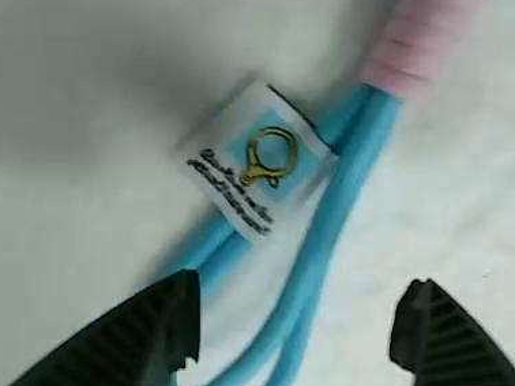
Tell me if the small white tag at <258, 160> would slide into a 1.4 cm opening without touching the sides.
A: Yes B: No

B

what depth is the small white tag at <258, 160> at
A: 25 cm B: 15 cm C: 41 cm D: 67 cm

B

